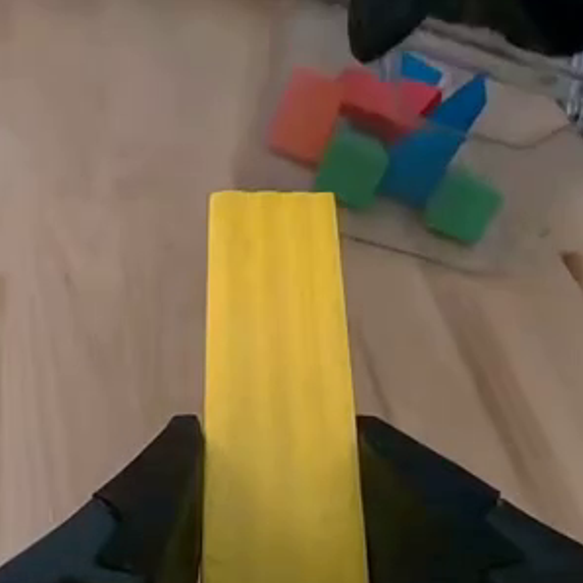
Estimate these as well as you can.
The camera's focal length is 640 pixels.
Considering only the red block at pixel column 305, row 122 and the yellow block at pixel column 281, row 519, is the red block at pixel column 305, row 122 in the foreground or the background?
the background
Which has less clearance from the photo's bottom edge, the red block at pixel column 305, row 122 or the yellow block at pixel column 281, row 519?
the yellow block
Under the convention that brightness falls off with distance from the lens in a depth image, which object shows up more dimly, the red block at pixel column 305, row 122 or the yellow block at pixel column 281, row 519?
the red block
